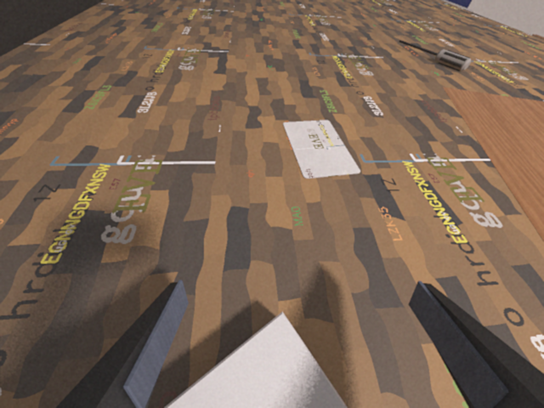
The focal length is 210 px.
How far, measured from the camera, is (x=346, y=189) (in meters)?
0.179

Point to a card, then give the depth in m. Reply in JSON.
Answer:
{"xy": [320, 150], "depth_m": 0.207}

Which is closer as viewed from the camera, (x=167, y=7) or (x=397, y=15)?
(x=167, y=7)

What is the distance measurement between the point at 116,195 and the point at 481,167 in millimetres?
328

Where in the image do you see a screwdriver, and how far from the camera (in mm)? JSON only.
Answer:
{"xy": [446, 58], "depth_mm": 361}

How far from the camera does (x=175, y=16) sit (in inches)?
18.20

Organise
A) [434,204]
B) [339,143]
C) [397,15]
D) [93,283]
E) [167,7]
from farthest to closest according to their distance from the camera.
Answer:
1. [397,15]
2. [167,7]
3. [339,143]
4. [434,204]
5. [93,283]

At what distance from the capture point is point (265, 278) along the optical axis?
0.425ft

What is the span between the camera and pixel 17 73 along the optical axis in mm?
267

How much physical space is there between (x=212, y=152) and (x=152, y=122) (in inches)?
3.19

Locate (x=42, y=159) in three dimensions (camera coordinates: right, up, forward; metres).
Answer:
(-0.195, 0.038, 0.179)

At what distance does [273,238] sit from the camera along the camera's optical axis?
0.480ft

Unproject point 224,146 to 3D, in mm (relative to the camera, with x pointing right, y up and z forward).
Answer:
(-45, 55, 203)

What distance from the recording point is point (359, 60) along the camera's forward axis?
36.3 centimetres

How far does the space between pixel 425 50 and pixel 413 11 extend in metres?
0.425

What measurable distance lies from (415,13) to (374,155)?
2.436 ft

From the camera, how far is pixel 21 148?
18.6 cm

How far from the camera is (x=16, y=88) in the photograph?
245mm

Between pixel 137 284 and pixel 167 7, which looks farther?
pixel 167 7
